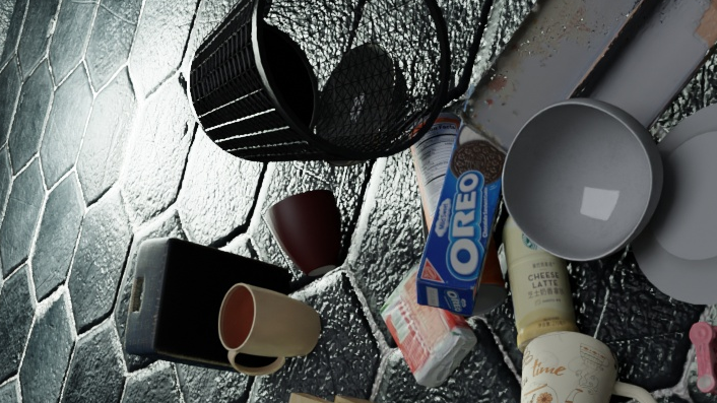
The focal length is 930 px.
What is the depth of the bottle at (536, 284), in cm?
86.3
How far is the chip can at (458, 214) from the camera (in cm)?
95.5
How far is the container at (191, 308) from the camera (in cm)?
117.0
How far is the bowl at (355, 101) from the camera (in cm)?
110.3
